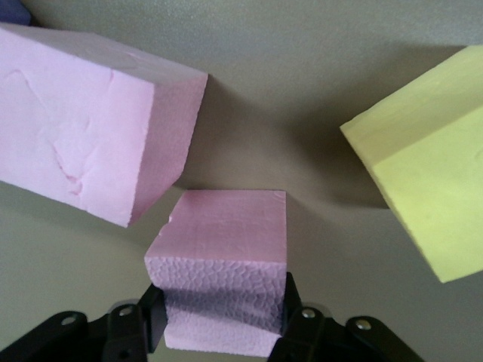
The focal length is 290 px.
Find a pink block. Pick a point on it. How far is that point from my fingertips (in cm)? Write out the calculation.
Where the fingertips would meet: at (225, 294), depth ≈ 16.4 cm
Pink block: at (216, 259), depth ≈ 12.2 cm
Ahead = object depth − fingertip depth = 12.2 − 16.4 = -4.2 cm
Right of the fingertips ≈ -0.1 cm
Down from the fingertips ≈ -3.1 cm
Total distance = √(ahead² + right² + down²) = √((-4.2)² + (-0.1)² + (-3.1)²) = 5.2 cm
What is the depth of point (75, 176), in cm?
11.2
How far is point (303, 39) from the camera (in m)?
0.135
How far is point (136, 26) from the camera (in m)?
0.142
